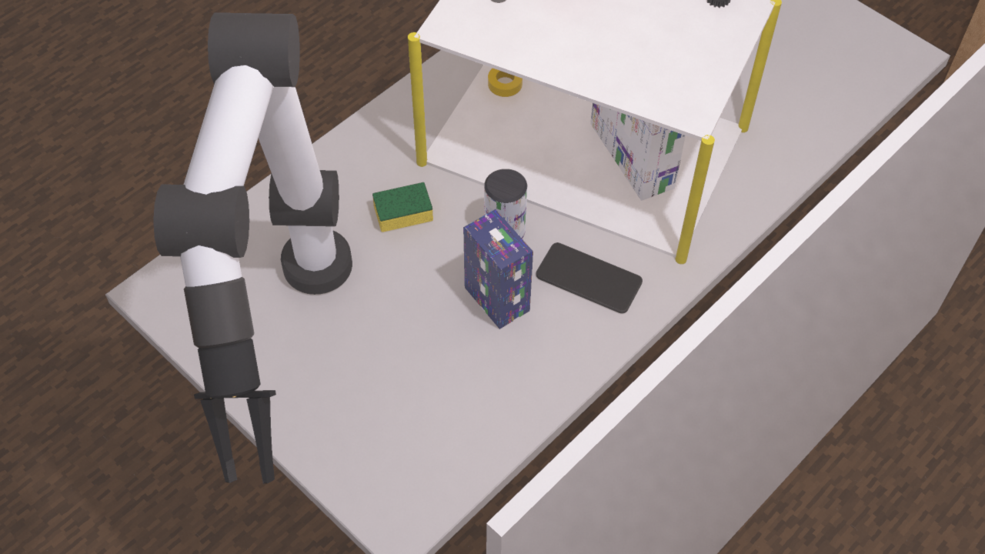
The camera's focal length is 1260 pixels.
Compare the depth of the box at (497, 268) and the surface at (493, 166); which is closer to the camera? the box at (497, 268)
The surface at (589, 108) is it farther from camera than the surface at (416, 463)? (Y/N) Y
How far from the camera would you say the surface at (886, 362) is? 2.59 m
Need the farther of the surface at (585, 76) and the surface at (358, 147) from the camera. the surface at (358, 147)
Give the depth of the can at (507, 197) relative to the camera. 1.90 m
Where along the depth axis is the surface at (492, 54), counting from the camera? 1.84 m
